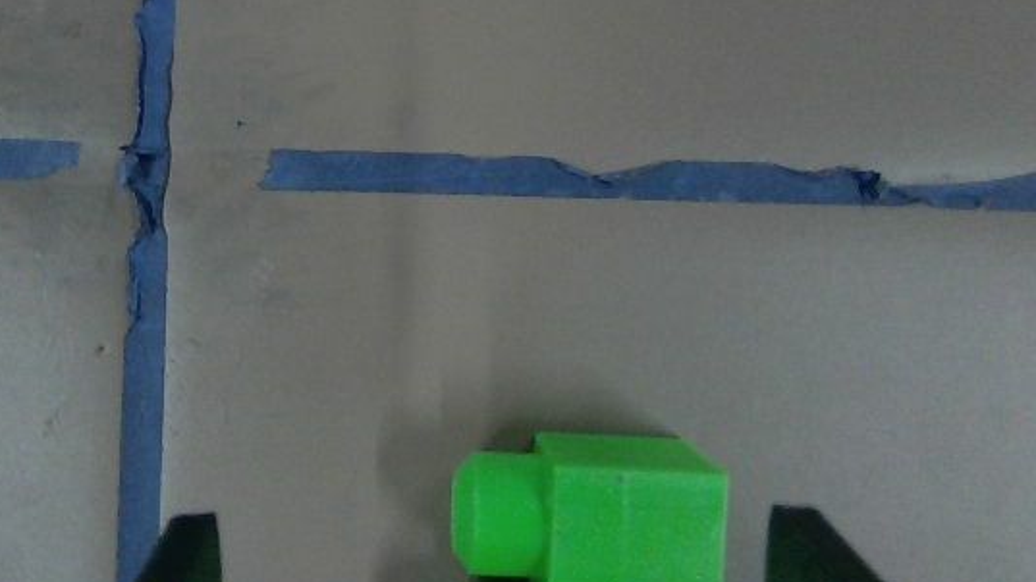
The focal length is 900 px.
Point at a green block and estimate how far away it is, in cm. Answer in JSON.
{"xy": [587, 536], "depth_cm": 18.9}
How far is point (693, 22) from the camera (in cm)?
22.3
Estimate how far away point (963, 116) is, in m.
0.23
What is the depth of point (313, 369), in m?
0.22
